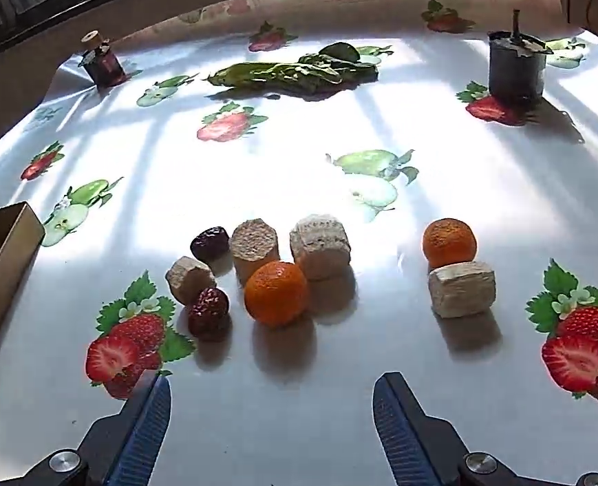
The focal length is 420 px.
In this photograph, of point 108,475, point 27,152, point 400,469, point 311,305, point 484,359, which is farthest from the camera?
point 27,152

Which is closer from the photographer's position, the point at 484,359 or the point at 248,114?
the point at 484,359

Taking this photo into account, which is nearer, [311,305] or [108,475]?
[108,475]

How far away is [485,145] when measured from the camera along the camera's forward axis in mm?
315

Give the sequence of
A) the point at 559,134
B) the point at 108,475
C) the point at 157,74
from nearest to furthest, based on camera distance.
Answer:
the point at 108,475
the point at 559,134
the point at 157,74

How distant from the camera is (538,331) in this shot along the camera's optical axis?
19.4 cm

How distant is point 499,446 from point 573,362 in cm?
6.2

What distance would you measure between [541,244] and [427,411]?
133 mm

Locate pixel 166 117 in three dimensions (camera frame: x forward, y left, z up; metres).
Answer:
(0.464, 0.153, 0.149)

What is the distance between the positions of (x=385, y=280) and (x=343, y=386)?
0.070 metres

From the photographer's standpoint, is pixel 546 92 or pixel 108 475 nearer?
pixel 108 475

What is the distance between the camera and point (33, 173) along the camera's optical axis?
0.456m

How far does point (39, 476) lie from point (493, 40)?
1.438ft

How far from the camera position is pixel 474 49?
18.18 inches

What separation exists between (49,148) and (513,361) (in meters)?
0.585

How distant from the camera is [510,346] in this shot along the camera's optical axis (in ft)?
0.632

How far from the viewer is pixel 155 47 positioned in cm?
66.1

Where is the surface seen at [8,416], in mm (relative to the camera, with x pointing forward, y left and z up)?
(210, 187, -111)

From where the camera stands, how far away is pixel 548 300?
0.206m

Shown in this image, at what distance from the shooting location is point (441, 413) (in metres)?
0.177

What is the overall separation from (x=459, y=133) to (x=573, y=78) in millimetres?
204

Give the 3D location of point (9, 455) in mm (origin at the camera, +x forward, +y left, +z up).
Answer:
(189, 175, -128)

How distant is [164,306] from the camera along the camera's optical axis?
0.838 feet
